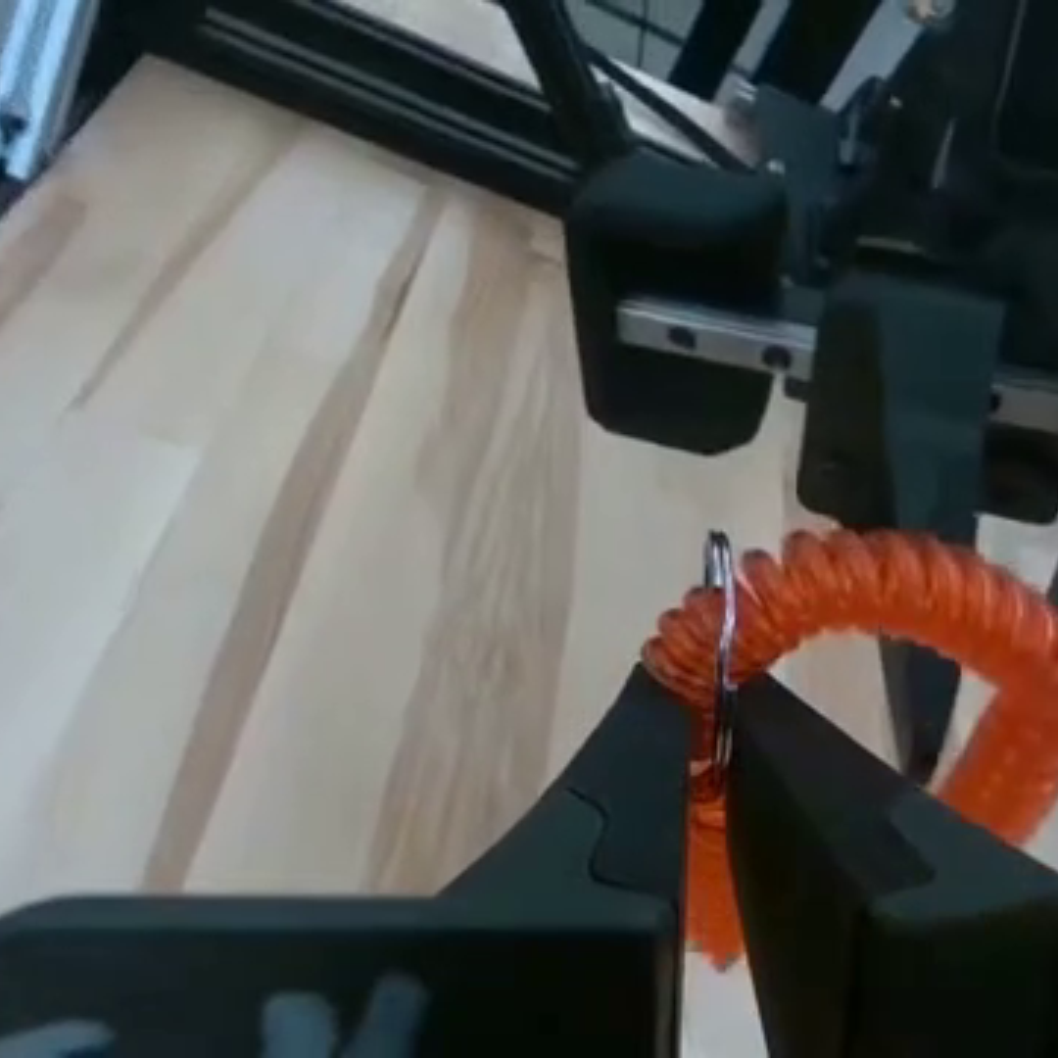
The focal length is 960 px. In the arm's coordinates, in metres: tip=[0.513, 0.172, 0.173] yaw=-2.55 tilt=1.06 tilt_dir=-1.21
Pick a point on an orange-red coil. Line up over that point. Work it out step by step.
Orange-red coil: at (897, 586)
Where the gripper would land: (705, 698)
Offset right in the image ≈ 0.010 m
Offset up in the image ≈ 0.004 m
Image right, in the arm's axes = (cos(yaw), sin(yaw)) = (cos(-2.55), sin(-2.55)) = (-0.830, -0.558)
Image up, in the arm's axes = (-sin(yaw), cos(yaw)) = (0.558, -0.830)
Move = offset right * image right + offset up * image up = 0.010 * (-0.830, -0.558) + 0.004 * (0.558, -0.830) = (-0.006, -0.009) m
Target = tip + move = (0.513, 0.172) + (-0.006, -0.009) = (0.507, 0.163) m
Length of the move = sqrt((-0.006)^2 + (-0.009)^2) = 0.011 m
Lined up to begin with (within 0.02 m)? 0.011 < 0.02, so yes
